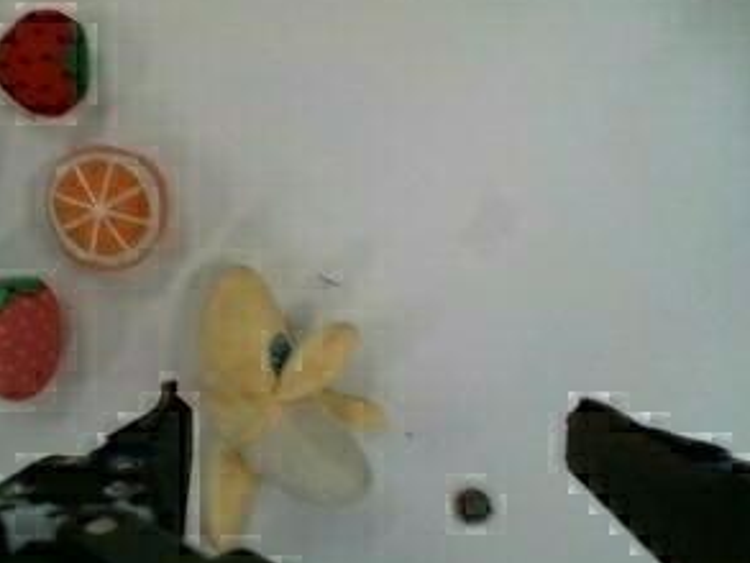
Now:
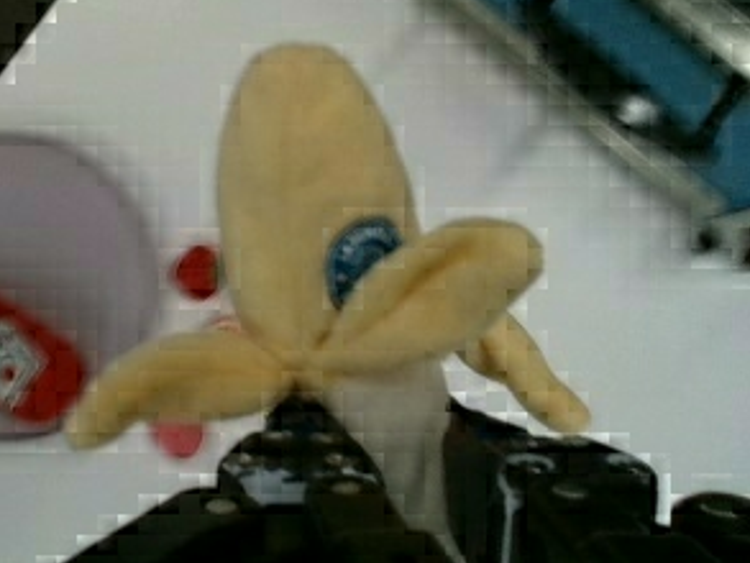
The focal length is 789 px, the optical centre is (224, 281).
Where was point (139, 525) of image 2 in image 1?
on the gripper
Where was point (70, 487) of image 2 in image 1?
out of view
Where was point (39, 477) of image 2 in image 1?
out of view
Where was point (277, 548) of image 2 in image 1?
on the gripper
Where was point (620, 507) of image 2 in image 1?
on the gripper
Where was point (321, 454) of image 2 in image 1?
on the gripper
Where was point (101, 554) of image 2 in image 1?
on the gripper
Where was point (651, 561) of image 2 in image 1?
on the gripper
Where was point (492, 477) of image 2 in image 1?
on the gripper
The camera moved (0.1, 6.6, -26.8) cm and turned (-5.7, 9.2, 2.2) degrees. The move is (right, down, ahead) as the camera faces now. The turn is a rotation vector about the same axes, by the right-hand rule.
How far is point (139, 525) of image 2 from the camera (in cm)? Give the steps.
Match in image 1: it moves with the camera, so can't triangulate
Depth by eye ≈ 10.3 cm
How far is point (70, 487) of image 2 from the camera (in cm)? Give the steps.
Match in image 1: out of view, so can't triangulate
Depth by eye ≈ 62.0 cm
